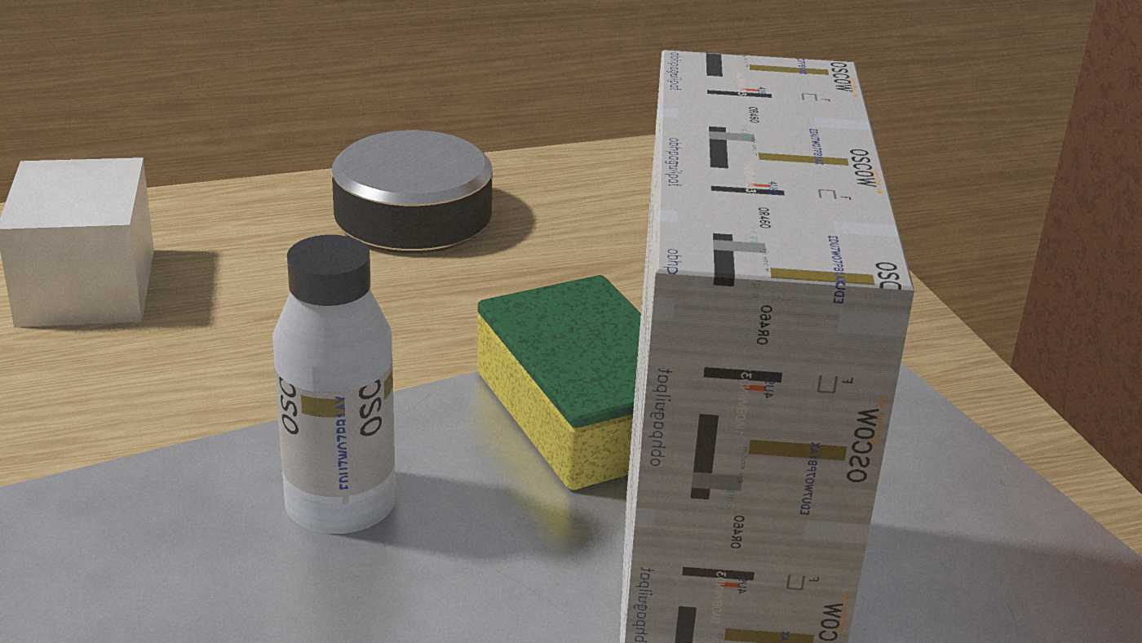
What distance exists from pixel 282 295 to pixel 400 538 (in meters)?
0.197

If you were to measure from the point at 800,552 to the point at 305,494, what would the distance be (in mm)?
228

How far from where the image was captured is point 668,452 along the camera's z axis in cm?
41.1

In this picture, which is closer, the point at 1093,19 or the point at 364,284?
the point at 364,284

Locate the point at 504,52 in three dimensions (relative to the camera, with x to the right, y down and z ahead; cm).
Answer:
(-14.7, -59.6, 332.4)

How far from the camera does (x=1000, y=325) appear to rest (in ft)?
7.944

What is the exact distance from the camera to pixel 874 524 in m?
0.608

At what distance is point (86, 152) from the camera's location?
281.0 centimetres

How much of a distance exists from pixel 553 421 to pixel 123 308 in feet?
0.755

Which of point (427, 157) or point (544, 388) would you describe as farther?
point (427, 157)

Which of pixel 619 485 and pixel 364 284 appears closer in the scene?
pixel 364 284

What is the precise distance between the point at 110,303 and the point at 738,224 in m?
0.401

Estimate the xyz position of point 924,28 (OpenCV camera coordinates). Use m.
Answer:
(0.842, -0.698, 3.570)

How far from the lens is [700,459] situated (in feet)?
1.352

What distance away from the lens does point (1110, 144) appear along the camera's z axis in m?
0.999

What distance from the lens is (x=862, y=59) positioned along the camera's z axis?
3383 millimetres

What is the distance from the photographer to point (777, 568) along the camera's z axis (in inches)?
16.95
